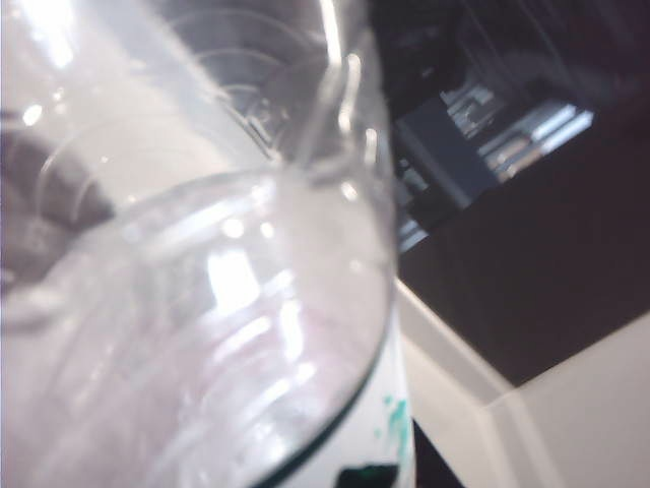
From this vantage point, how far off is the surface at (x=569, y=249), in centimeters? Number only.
63.5
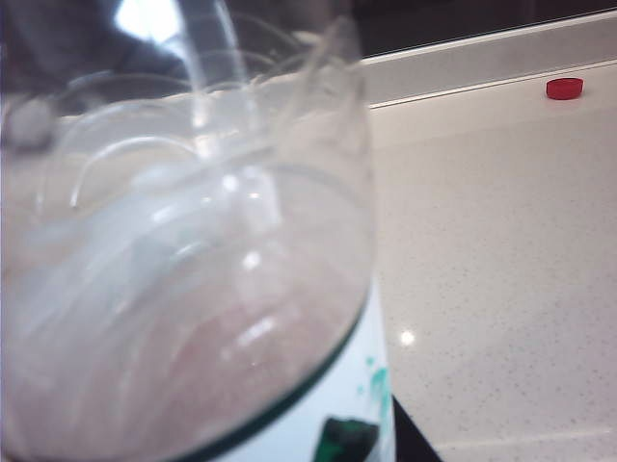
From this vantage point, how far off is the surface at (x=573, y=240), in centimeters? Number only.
26.4
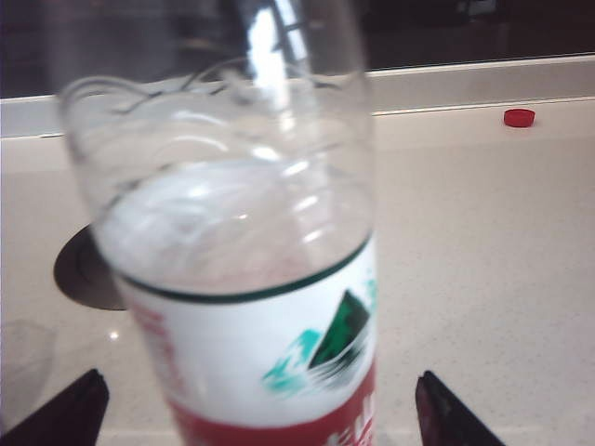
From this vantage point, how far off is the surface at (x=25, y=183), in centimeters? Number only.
48.1
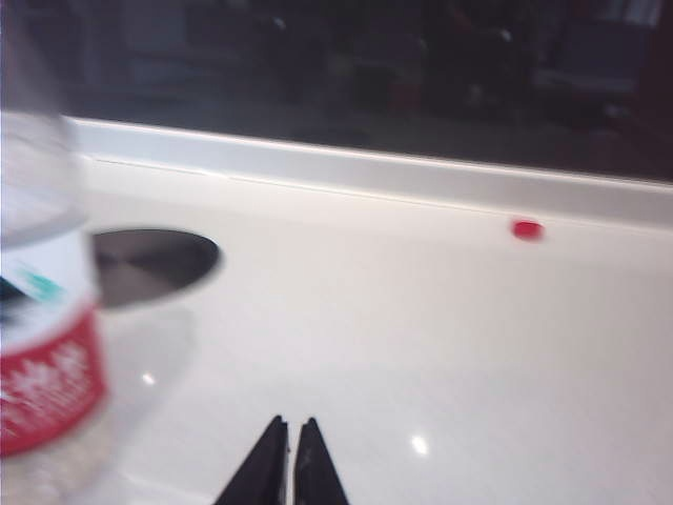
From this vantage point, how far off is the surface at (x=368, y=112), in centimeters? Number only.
63.6
